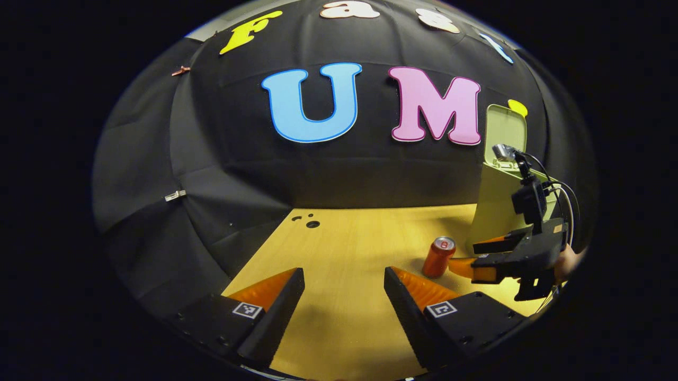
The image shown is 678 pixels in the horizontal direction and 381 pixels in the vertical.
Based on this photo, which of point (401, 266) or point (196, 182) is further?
point (196, 182)

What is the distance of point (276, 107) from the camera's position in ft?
1.574

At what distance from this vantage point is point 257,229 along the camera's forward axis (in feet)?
2.324

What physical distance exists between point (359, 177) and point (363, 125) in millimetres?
206

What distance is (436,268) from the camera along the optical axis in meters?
0.316

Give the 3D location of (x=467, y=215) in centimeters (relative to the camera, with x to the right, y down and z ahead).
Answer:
(54.9, 10.2, 57.6)

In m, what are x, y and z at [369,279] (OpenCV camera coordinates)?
(0.072, 0.238, 0.363)

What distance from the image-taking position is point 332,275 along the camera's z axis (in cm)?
38.3

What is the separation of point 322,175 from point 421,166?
0.361 metres

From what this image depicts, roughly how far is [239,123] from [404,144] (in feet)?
2.005

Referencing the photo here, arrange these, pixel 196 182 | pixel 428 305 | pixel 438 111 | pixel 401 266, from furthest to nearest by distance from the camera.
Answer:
1. pixel 196 182
2. pixel 438 111
3. pixel 401 266
4. pixel 428 305

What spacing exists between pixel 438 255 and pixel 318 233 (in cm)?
39.3

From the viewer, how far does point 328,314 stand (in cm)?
27.0

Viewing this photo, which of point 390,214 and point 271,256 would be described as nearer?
point 271,256

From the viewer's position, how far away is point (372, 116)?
48.6cm

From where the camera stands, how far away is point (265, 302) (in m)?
0.081

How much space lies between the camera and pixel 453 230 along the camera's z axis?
1.634 ft

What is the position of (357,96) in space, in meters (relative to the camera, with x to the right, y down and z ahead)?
(0.057, -0.358, 0.457)

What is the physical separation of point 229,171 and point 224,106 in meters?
0.316

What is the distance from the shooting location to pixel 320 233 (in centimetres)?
56.6

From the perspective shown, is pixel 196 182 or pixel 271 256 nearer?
pixel 271 256

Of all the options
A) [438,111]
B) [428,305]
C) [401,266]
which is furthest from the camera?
[438,111]

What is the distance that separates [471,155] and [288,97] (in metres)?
0.699
